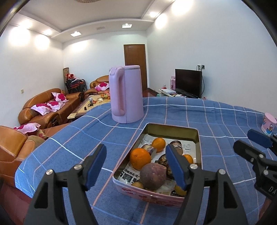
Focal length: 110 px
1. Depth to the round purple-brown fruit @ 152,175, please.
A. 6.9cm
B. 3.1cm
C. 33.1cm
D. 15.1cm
D.
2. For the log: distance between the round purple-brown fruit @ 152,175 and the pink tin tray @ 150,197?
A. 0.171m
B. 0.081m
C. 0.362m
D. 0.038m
D.
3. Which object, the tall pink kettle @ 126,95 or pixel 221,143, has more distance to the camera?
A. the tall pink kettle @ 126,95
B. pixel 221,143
A.
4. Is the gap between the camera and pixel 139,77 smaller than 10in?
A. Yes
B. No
B.
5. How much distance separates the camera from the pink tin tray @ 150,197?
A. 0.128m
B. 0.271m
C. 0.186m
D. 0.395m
A.
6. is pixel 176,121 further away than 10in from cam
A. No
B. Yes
B.
